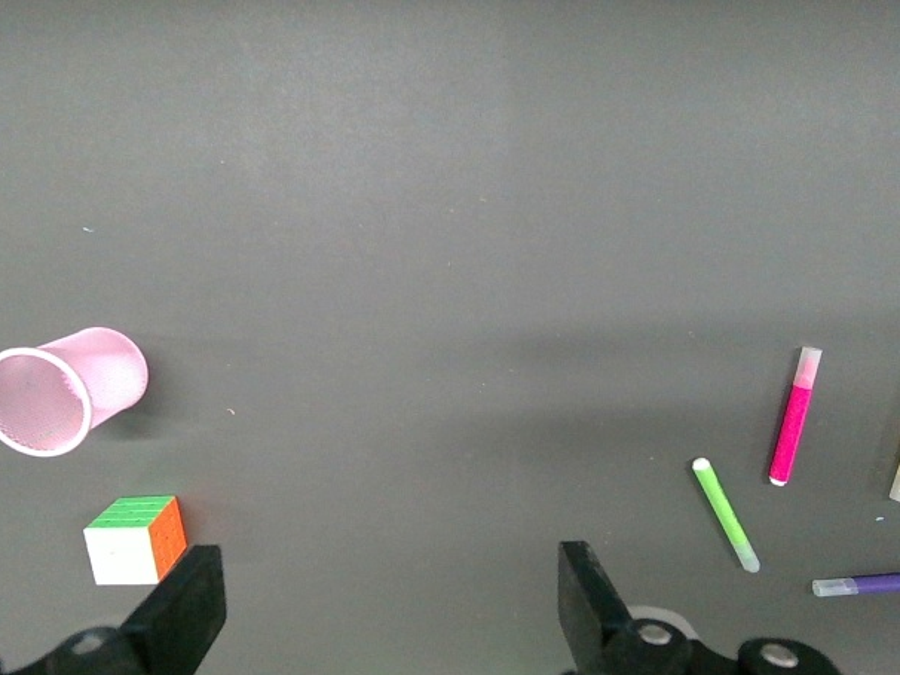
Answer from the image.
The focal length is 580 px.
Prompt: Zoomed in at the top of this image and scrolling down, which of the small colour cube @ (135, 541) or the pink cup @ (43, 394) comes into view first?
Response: The pink cup.

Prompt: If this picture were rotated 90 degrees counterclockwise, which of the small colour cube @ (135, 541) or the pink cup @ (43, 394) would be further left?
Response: The pink cup.

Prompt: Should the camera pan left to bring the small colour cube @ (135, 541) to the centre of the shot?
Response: Yes.

